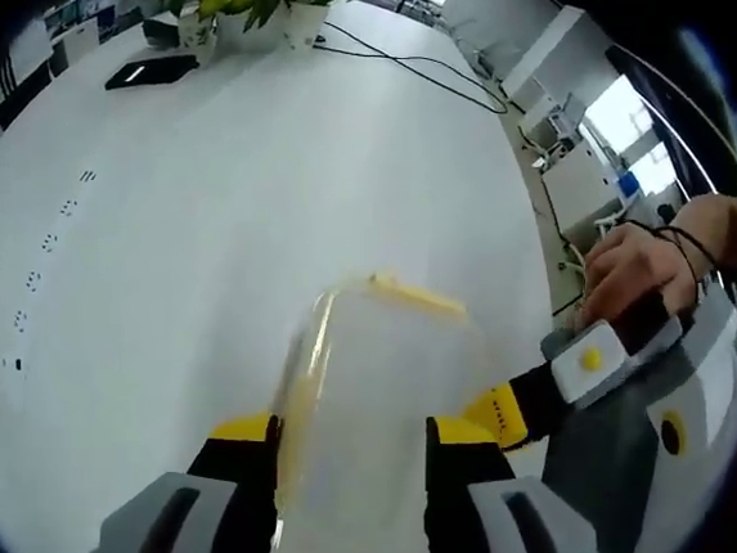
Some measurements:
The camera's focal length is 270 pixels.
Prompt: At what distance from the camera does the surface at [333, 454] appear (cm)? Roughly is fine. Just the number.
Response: 16

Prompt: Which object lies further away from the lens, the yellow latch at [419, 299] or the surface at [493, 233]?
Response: surface at [493, 233]

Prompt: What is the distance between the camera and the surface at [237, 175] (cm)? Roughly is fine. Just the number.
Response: 22

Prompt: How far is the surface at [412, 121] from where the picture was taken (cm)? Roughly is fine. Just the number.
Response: 36

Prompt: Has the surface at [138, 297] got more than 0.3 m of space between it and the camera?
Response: No

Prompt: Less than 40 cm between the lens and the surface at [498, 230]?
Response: Yes

